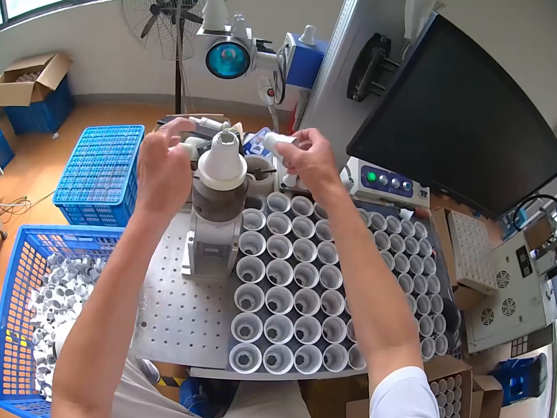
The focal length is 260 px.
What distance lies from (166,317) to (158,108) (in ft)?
7.034

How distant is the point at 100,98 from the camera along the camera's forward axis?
1.932 metres

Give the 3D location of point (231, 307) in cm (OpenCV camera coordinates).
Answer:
(-8.9, 19.3, 48.3)

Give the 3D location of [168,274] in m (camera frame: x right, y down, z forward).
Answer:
(-0.220, 0.131, 0.485)

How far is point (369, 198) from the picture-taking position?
78.1 cm

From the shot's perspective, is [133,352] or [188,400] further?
[188,400]

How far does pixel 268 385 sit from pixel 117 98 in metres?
2.519

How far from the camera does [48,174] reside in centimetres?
140.5

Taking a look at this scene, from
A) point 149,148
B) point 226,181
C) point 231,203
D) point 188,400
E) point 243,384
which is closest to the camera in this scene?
point 149,148

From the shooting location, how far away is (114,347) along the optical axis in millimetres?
201

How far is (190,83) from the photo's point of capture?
1517 millimetres

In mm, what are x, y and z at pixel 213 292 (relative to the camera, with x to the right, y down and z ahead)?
(-127, 164, 491)

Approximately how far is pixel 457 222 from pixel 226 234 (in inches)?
72.06

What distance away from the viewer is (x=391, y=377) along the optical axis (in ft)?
0.794

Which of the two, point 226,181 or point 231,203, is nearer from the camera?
point 226,181

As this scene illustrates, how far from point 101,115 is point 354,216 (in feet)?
8.385

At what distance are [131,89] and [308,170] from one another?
2.273 metres

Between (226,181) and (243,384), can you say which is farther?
(243,384)

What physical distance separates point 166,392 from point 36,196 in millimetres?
1592

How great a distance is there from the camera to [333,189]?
36.5cm

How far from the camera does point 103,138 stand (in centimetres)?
126.3

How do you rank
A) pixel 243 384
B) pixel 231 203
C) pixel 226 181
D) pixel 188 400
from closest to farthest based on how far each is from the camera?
pixel 226 181 < pixel 231 203 < pixel 243 384 < pixel 188 400

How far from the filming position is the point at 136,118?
2.111 meters
